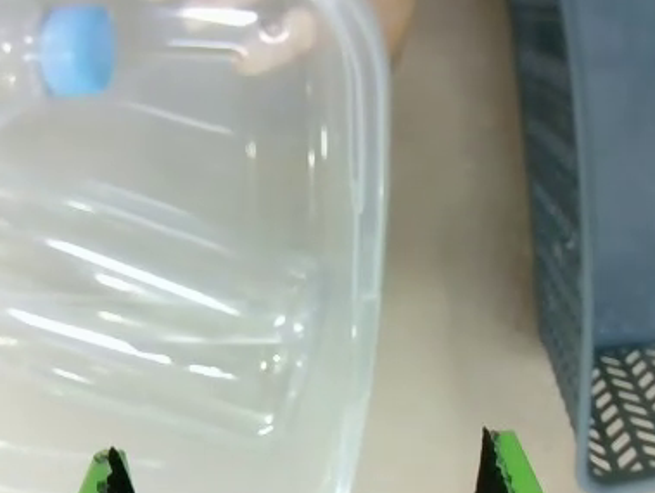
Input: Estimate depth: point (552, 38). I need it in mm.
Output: 230mm
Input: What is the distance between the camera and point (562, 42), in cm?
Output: 21.5cm
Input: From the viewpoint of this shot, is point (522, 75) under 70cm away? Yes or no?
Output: yes
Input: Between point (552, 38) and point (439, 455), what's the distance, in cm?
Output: 29.2cm
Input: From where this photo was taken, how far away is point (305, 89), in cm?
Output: 31.6cm
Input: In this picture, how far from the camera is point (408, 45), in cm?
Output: 32.2cm
